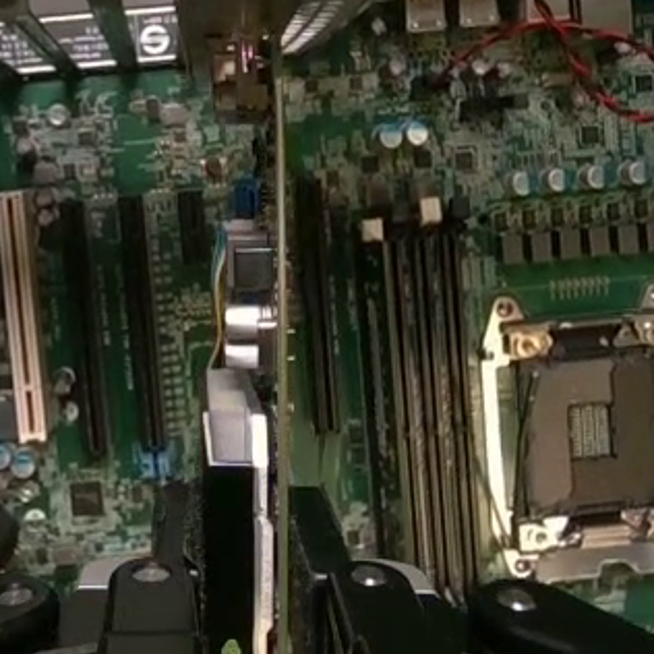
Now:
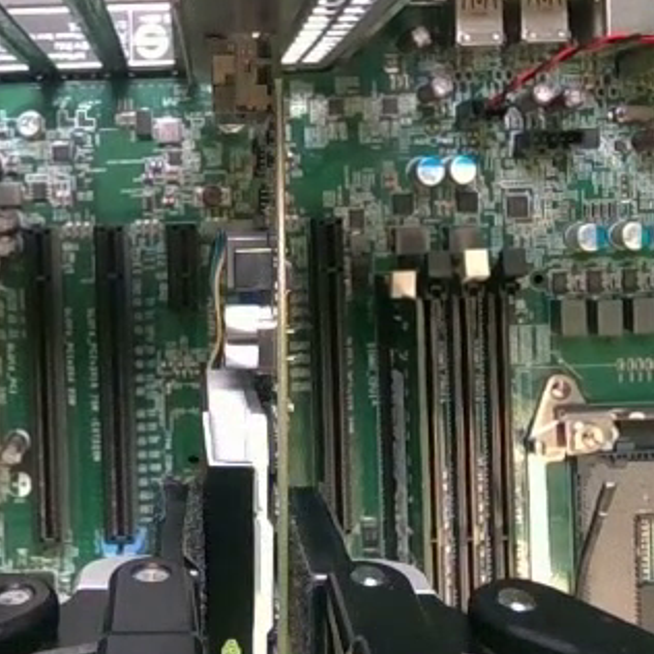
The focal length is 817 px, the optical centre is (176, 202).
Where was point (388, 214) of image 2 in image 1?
[358, 173]
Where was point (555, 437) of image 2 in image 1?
[501, 347]
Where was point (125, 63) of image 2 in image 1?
[135, 60]
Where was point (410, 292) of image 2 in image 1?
[379, 236]
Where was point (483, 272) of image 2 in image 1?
[436, 217]
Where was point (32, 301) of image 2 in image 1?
[69, 261]
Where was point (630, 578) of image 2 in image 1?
[565, 455]
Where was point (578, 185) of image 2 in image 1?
[512, 140]
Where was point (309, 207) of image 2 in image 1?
[293, 171]
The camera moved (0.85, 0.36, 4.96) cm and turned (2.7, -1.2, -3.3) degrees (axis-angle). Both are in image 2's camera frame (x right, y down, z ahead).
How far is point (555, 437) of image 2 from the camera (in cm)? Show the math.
Same point in image 1: (501, 347)
Lens distortion: small
With the camera's turn undone = (501, 347) rotated by (-2.7, 1.2, 3.3) degrees = (514, 408)
Shift in x = 514 - 555 = -41 px
Pixels from centre = 514 - 176 = 338 px
Depth = (focal length × move right - pixels from centre × move ahead) / shift = (817 × 0.85 - 338 × 4.96) / (-41) = (694.45 - 1676.48) / (-41) = -982.03 / (-41) = 24.0 cm
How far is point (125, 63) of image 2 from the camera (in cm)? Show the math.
Same point in image 1: (135, 60)
Lens distortion: small
With the camera's turn undone = (135, 60) rotated by (-2.7, 1.2, 3.3) degrees = (159, 98)
Shift in y = 98 - 63 = 35 px
Pixels from centre = 98 - 202 = -104 px
Depth = (focal length × move down - pixels from centre × move ahead) / shift = (817 × 0.36 - (-104) × 4.96) / 35 = (294.12 - (-515.84)) / 35 = 809.96 / 35 = 23.1 cm
